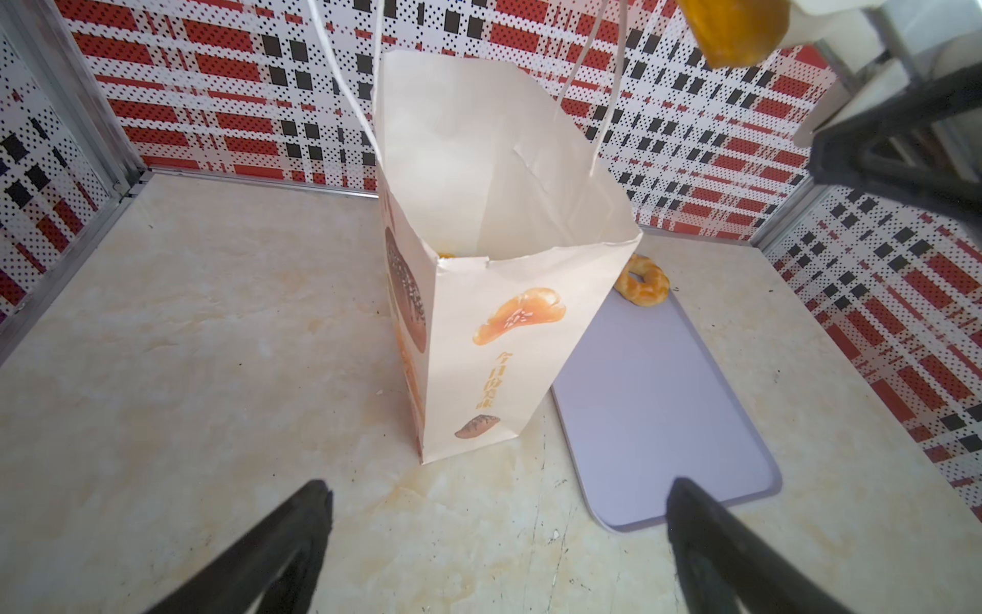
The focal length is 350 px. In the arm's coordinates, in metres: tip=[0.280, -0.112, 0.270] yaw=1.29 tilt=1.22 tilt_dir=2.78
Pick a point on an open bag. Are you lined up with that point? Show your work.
Open bag: at (510, 319)
Going straight down, the gripper lands at: (422, 598)
Gap right in the image ≈ 0.019 m
Gap up in the image ≈ 0.101 m
Image right, in the arm's axes = (cos(yaw), sin(yaw)) = (cos(1.29), sin(1.29)) = (0.277, 0.961)
Image up, in the arm's axes = (-sin(yaw), cos(yaw)) = (-0.961, 0.277)
Move = gap right × image right + gap up × image up = 0.019 × (0.277, 0.961) + 0.101 × (-0.961, 0.277) = (-0.092, 0.046) m
New position = tip + move = (0.280, -0.112) + (-0.092, 0.046) = (0.188, -0.066) m
Distance to move = √((-0.092)² + 0.046²) = 0.103 m
Lined up (within 0.02 m)? 0.103 ≥ 0.02, so no
